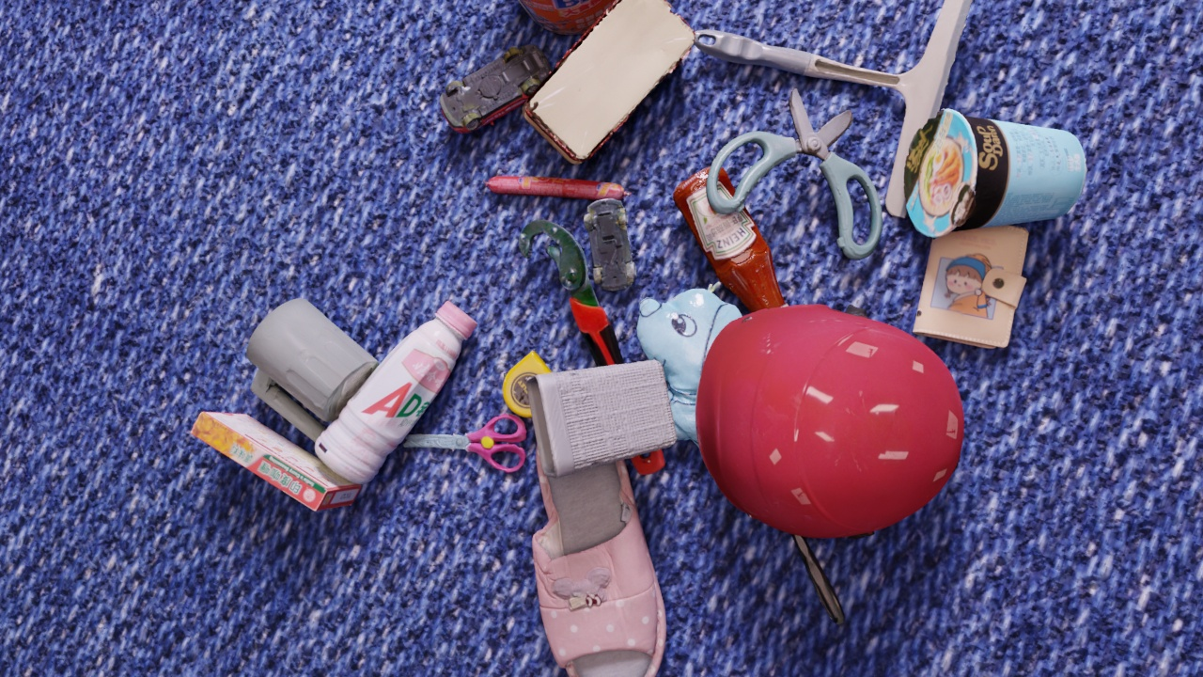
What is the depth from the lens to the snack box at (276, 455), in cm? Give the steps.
Opposite edges: (200, 413), (348, 504)
True span parallel to the image plane ≈ 17.5 cm
Span in pixels = √((348 − 200)² + (504 − 413)²) = 174 px
Focal length ≈ 860 px
Distance = focal length × true span ÷ span in pixels = 860 × 17.5 ÷ 174 = 86.5 cm
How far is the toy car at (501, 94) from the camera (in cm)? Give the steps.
Opposite edges: (445, 117), (548, 59)
True span parallel to the image plane ≈ 12.2 cm
Span in pixels = √((548 − 445)² + (117 − 59)²) = 118 px
Distance = focal length × true span ÷ span in pixels = 860 × 12.2 ÷ 118 = 88.9 cm
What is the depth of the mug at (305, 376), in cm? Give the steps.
Opposite edges: (256, 326), (348, 401)
True span parallel to the image plane ≈ 12.0 cm
Span in pixels = √((348 − 256)² + (401 − 326)²) = 119 px
Distance = focal length × true span ÷ span in pixels = 860 × 12.0 ÷ 119 = 86.7 cm
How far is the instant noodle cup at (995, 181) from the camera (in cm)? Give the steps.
Opposite edges: (904, 170), (1087, 170)
True span parallel to the image plane ≈ 16.2 cm
Span in pixels = 1087 − 904 = 183 px
Distance = focal length × true span ÷ span in pixels = 860 × 16.2 ÷ 183 = 76.1 cm
